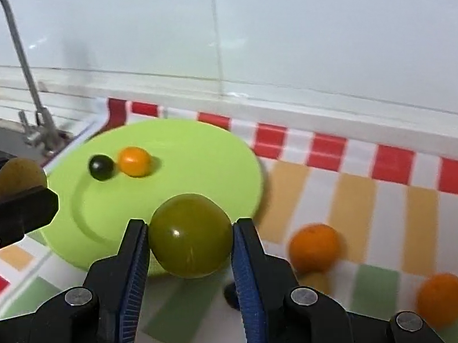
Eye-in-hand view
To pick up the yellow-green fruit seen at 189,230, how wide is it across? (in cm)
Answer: 2.7 cm
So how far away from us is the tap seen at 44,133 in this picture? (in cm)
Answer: 44.5 cm
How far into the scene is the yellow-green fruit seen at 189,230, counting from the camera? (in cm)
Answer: 10.6 cm
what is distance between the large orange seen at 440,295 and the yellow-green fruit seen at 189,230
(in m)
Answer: 0.199 m
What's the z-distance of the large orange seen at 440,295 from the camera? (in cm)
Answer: 17.8 cm
